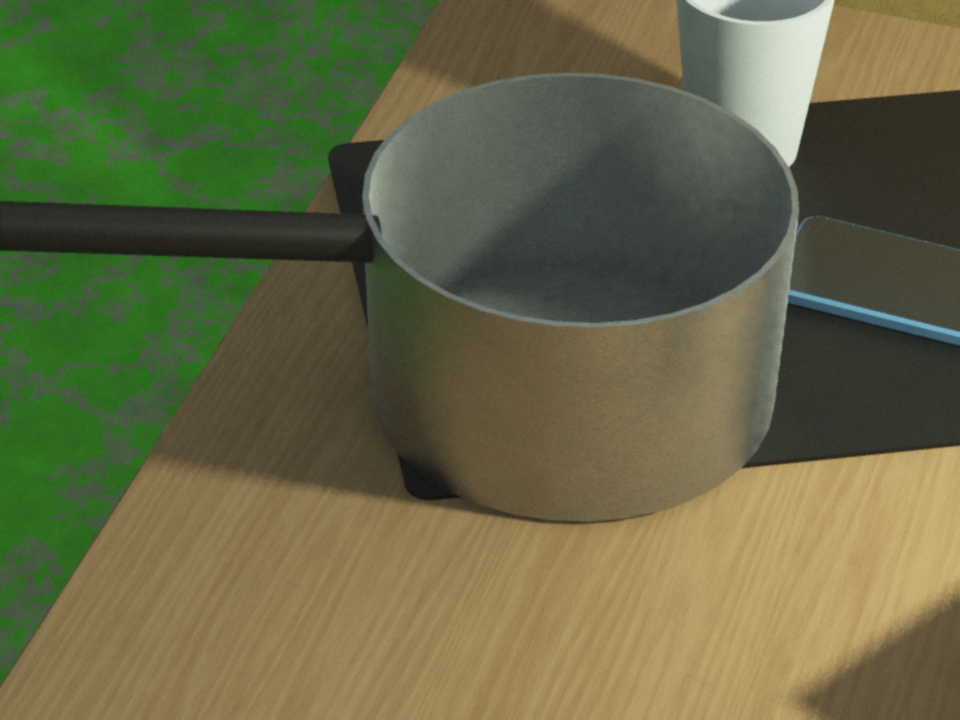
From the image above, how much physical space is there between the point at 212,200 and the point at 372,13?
0.34 meters

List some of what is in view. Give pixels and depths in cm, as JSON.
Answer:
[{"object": "pot", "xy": [544, 244], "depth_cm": 157.3}]

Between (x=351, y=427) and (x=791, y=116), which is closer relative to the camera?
(x=351, y=427)

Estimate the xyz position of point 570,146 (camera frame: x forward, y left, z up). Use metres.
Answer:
(1.539, -0.044, 0.105)

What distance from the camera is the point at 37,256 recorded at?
2711 millimetres

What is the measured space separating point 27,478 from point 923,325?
3.638ft

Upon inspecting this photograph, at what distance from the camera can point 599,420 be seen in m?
1.40

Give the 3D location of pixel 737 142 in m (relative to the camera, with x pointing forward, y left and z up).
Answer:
(1.493, -0.122, 0.103)

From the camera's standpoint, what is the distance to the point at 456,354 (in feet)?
4.57

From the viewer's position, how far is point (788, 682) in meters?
1.36

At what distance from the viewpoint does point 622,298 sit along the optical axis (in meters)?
1.56

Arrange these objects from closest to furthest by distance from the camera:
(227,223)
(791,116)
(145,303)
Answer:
(227,223) → (791,116) → (145,303)

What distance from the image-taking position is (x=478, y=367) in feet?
4.56

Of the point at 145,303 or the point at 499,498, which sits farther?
the point at 145,303

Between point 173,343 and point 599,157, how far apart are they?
112.5 centimetres

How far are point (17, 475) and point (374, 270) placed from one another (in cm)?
111.2

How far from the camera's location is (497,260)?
1572 millimetres

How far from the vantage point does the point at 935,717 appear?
1344 mm
